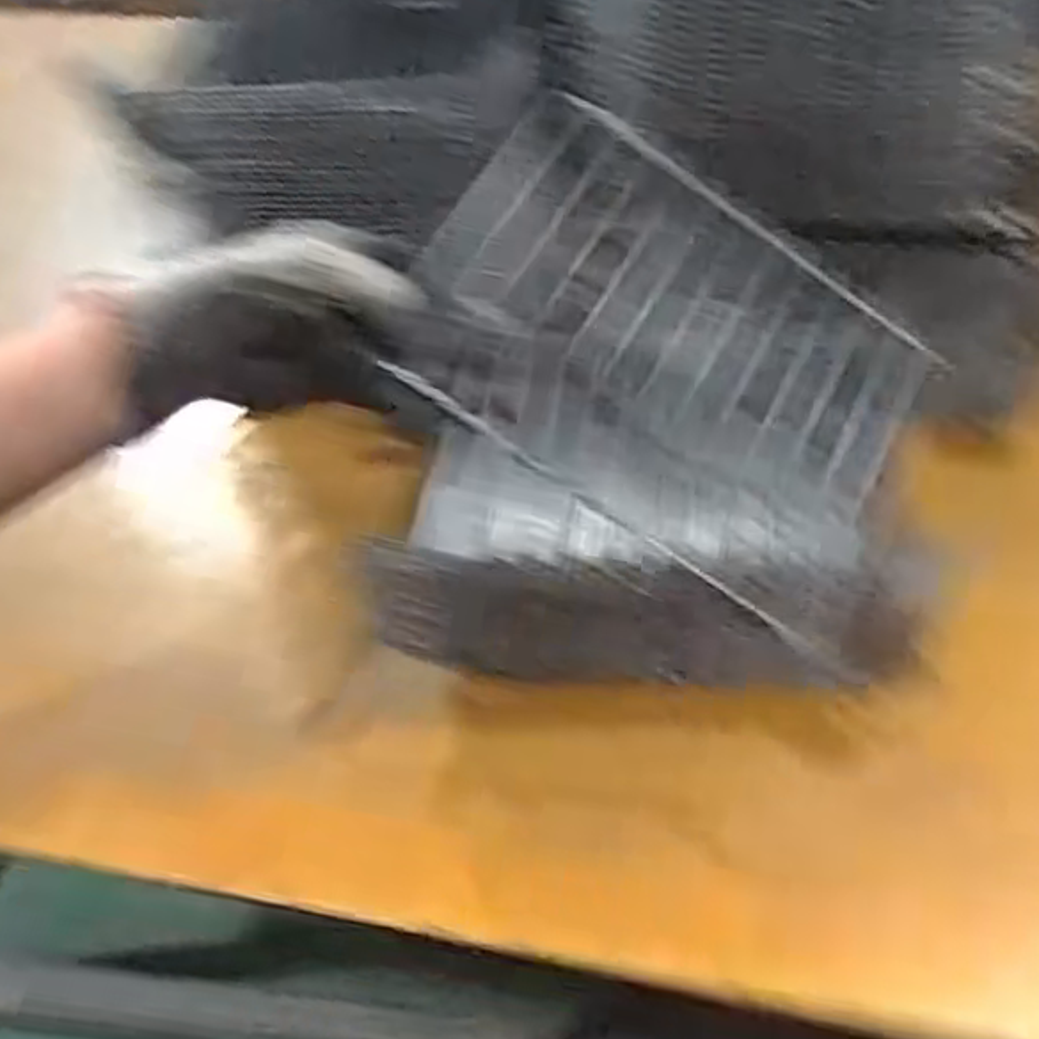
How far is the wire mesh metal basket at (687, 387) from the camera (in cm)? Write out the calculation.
Opposite edges: (562, 90), (562, 683)
Real size ≈ 29.7 cm
Apparent size = 683 − 90 = 593 px
Focal length ≈ 1140 px
Distance from the camera = focal length × real size / apparent size = 1140 × 29.7 / 593 = 57.1 cm
